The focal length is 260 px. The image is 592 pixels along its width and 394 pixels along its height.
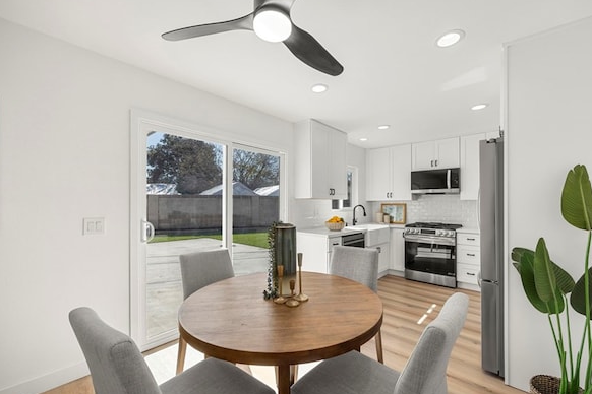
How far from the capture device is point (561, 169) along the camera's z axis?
1.66m

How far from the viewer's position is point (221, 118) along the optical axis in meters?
2.94

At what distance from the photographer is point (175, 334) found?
2.56 m

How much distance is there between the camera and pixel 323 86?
261 cm

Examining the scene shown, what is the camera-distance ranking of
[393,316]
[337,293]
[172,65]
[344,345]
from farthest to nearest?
[393,316] > [172,65] > [337,293] > [344,345]

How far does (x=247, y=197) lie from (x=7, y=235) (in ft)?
6.53

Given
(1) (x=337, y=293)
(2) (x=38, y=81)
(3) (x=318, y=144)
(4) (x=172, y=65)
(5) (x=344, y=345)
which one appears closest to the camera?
(5) (x=344, y=345)

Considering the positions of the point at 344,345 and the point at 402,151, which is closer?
the point at 344,345

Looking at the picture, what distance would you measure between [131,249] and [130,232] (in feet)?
0.48

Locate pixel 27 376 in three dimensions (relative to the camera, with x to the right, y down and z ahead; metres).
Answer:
(-1.77, 1.19, 1.79)

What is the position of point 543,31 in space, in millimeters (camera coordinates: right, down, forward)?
(1664, -1108, 1731)

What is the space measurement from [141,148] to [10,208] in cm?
93

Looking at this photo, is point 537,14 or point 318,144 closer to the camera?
point 537,14

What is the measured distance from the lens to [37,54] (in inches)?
74.3

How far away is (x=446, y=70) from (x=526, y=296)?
1.85 meters

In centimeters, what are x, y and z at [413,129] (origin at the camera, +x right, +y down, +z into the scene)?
(179, -103, 397)

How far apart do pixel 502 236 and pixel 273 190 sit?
8.34 ft

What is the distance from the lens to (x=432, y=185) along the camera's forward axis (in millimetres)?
4410

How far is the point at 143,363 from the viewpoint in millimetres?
779

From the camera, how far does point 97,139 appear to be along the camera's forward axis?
6.95 feet

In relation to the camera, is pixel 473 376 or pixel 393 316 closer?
pixel 473 376

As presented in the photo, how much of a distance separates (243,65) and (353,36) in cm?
92

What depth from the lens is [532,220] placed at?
1.75 m
